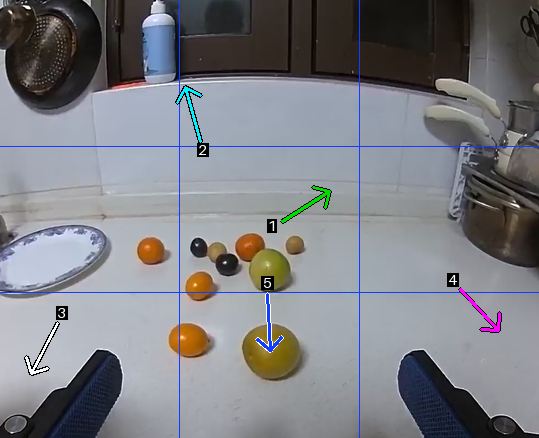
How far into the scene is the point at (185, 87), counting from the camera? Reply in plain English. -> I'd say 0.556 m.
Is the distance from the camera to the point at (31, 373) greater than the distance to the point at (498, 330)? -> no
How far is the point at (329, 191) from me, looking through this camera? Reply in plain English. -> 0.636 m from the camera.
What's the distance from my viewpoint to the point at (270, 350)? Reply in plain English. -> About 0.264 m from the camera.
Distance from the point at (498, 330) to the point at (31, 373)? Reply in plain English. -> Roughly 0.535 m.
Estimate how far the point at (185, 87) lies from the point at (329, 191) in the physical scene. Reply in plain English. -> 0.330 m
